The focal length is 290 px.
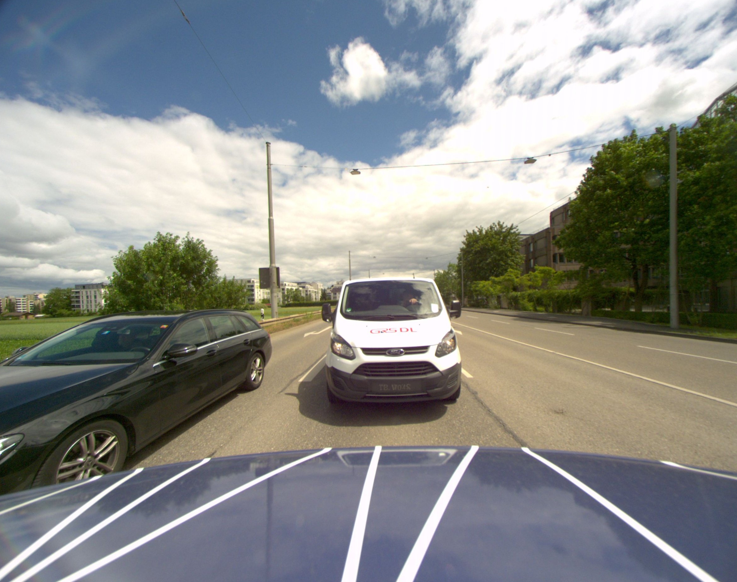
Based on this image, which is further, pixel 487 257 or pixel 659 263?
pixel 487 257

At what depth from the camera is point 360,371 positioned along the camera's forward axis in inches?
133

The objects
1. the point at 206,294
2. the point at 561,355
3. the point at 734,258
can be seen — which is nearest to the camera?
the point at 561,355

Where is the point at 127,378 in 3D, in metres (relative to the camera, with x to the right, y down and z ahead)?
(-2.41, 0.88, 2.94)

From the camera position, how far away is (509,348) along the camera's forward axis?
30.0 ft

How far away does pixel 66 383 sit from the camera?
2878 millimetres

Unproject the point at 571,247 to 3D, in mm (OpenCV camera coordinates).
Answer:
(14725, -3078, 20130)

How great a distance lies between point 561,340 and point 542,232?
46526 mm

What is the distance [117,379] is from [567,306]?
3151 centimetres

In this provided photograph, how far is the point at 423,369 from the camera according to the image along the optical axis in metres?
3.37

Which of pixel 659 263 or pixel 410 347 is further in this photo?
pixel 659 263

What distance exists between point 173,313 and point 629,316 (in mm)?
26454

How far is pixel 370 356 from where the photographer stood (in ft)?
11.4

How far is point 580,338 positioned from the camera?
37.1 ft

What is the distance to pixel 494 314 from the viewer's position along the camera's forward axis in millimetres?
28131

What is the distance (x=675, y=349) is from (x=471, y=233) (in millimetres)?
42140

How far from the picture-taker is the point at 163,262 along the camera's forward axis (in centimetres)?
779

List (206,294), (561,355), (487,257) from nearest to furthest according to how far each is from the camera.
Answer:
(561,355)
(206,294)
(487,257)

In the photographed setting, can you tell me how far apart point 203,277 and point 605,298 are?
2433cm

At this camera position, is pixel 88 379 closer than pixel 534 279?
Yes

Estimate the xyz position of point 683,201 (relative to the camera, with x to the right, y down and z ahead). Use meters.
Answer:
(16.72, -4.70, 14.66)

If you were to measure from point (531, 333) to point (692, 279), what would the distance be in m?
9.22

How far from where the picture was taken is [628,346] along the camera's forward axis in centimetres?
911
